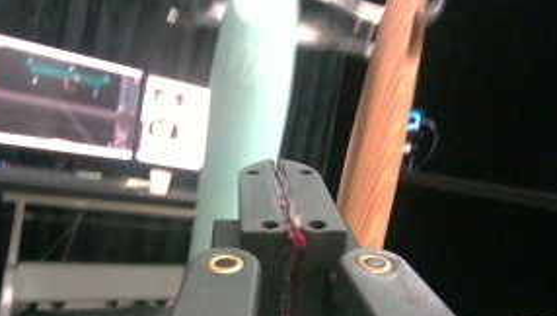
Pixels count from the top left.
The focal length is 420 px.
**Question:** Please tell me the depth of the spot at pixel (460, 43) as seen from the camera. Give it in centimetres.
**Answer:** approx. 148.1 cm

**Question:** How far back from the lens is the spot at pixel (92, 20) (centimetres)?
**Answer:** approx. 186.6 cm

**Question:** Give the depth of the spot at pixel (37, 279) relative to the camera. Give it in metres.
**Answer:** approx. 1.479 m

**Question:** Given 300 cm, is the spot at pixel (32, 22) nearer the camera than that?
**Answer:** yes

